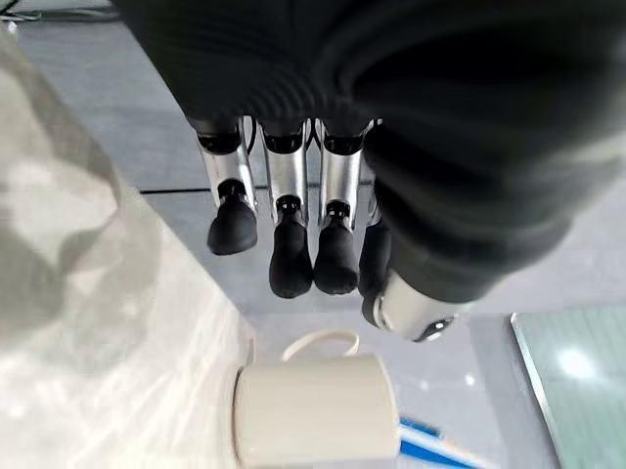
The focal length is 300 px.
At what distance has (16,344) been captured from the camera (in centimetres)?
7.0

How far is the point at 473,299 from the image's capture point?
0.250 feet

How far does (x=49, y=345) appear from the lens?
7.9 centimetres

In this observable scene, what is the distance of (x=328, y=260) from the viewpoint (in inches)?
5.05

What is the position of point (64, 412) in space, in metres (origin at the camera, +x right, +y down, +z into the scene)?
(-0.067, 0.043, 0.082)

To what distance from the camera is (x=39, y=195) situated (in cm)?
8.0

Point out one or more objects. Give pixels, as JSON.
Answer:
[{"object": "cup", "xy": [314, 410]}]

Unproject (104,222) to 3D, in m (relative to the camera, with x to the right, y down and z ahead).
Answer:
(-0.073, -0.011, 0.105)

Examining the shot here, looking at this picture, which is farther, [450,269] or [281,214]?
[281,214]

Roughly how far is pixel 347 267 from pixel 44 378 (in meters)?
0.096

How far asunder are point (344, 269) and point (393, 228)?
53 millimetres

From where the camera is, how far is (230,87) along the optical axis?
2.72 inches

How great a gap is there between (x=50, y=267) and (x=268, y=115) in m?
0.070

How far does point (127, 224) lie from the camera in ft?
0.390

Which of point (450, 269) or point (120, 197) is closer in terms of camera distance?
point (450, 269)

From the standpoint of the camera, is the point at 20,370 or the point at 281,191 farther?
the point at 281,191

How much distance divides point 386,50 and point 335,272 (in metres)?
0.087

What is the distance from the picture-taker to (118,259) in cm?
11.1
